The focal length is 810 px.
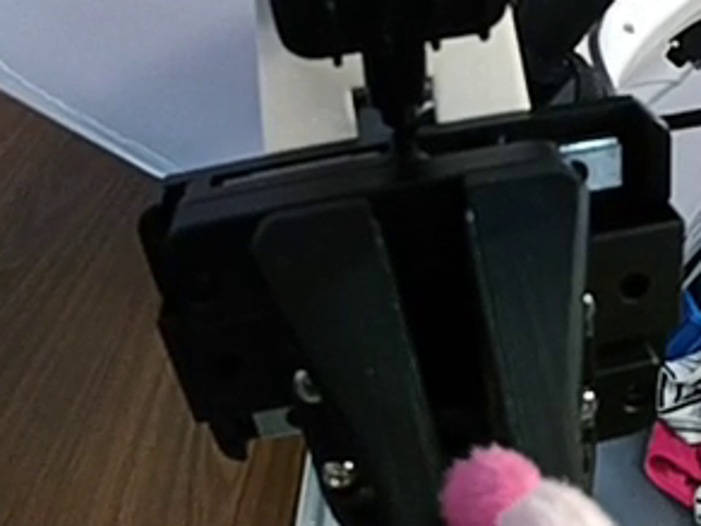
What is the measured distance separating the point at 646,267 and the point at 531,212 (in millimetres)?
42

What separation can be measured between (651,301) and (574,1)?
9.1cm

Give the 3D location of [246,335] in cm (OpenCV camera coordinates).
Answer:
(-2.0, 1.3, 15.1)

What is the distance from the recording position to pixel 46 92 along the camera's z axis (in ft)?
2.459

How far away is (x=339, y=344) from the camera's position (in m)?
0.114

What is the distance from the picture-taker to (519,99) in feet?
0.503

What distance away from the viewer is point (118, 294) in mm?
574

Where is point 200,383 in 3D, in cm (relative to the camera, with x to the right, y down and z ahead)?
(-3.0, 2.3, 15.8)

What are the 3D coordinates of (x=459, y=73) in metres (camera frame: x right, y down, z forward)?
(0.020, -0.036, 0.150)

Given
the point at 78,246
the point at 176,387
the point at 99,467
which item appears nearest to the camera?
the point at 99,467

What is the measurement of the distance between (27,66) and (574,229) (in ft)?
2.390

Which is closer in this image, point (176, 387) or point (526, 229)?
point (526, 229)

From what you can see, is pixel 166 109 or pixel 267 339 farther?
pixel 166 109

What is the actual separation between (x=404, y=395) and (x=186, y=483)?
1.330 ft

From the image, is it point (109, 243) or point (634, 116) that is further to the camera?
point (109, 243)

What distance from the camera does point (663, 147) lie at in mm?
147

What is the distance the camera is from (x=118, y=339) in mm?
541

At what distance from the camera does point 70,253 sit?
579mm

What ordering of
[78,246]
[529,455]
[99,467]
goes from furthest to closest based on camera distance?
[78,246] → [99,467] → [529,455]

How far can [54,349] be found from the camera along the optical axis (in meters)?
0.506

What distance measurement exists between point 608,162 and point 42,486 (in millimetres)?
385

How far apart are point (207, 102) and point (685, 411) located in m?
0.553

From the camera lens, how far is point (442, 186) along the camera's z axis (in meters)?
0.132
